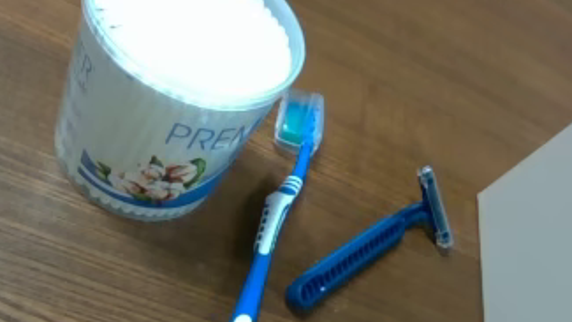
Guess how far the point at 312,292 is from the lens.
Approximately 24 centimeters

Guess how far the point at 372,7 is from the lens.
Approximately 43 centimeters

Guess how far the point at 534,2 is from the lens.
Approximately 59 centimeters

